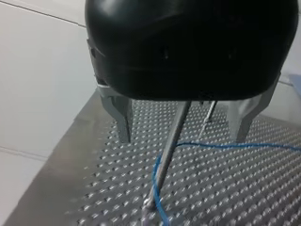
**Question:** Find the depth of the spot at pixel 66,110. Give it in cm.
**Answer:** 130.7 centimetres

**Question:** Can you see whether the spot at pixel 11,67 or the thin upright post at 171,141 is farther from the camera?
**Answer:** the spot at pixel 11,67

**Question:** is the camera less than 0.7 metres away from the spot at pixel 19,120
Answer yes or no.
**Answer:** no

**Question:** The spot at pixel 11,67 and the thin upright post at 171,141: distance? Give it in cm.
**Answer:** 114.7 centimetres

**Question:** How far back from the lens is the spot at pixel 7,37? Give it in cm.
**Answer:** 118.8 centimetres

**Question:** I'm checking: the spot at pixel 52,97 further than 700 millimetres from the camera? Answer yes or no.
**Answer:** yes

